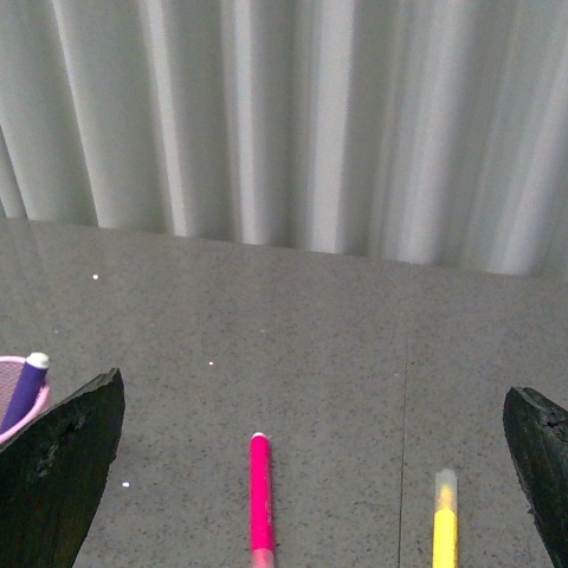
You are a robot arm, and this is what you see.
- Would the fingertips go beyond being level with the pink pen at (262, 533) if the gripper moved 200 mm the way it points?
- Yes
- To get to the yellow marker at (446, 490) in this view, which way must the pink pen at (262, 533) slide, left or right?
- Right
- If the gripper has to get closer to the yellow marker at (446, 490), which way should it move vertically in the image, down or up?
- Down
